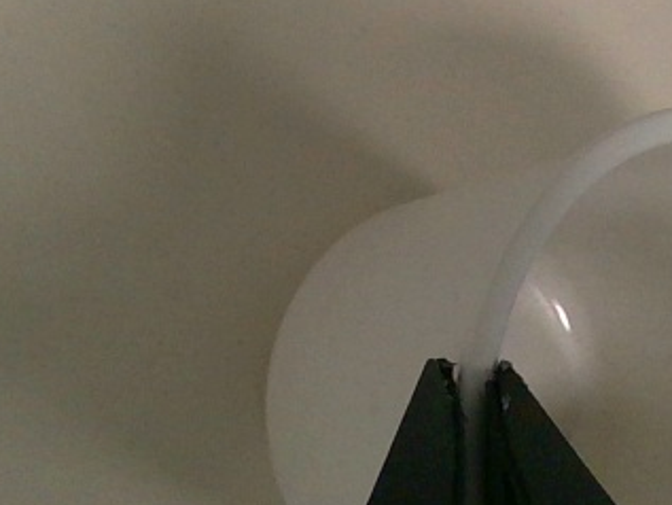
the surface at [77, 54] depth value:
18.5 cm
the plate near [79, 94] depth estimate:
18.3 cm
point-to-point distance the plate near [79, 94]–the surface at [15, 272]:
4.0 cm
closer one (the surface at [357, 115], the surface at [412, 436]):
The surface at [412, 436]
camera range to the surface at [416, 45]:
20.8 cm
